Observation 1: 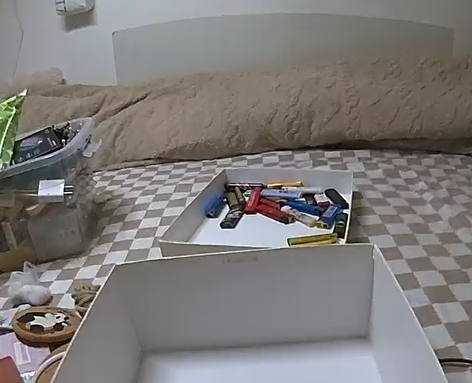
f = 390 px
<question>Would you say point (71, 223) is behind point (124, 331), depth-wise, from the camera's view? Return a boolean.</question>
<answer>true</answer>
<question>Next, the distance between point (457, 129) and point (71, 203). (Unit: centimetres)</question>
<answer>90.1</answer>
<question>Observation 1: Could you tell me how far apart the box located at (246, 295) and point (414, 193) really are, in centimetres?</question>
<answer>51.5</answer>
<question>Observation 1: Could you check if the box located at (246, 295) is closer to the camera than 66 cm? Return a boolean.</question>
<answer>true</answer>
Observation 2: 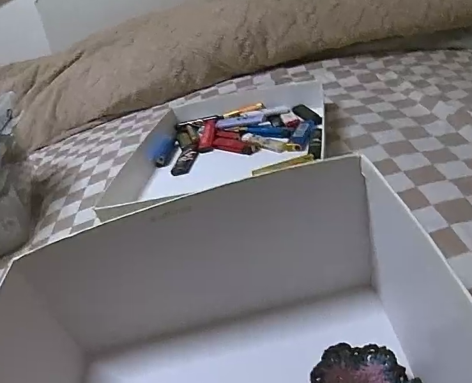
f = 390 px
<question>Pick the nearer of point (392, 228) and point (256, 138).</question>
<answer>point (392, 228)</answer>
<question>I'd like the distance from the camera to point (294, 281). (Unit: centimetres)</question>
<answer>28.3</answer>
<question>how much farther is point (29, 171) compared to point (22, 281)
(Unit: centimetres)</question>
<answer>38.8</answer>
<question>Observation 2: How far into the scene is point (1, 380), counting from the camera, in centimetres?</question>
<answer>19.5</answer>
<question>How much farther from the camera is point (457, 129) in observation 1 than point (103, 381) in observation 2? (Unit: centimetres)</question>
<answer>62.4</answer>
